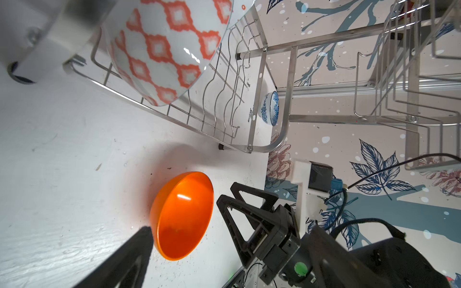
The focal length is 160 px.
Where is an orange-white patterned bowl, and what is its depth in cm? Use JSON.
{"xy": [164, 36], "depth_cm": 9.4}
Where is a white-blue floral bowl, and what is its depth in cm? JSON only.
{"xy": [268, 112], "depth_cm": 55.4}
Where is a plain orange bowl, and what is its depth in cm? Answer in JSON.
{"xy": [181, 209], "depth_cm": 27.1}
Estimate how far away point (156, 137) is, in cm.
24.1
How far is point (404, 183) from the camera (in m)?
0.58
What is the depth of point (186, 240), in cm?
25.6
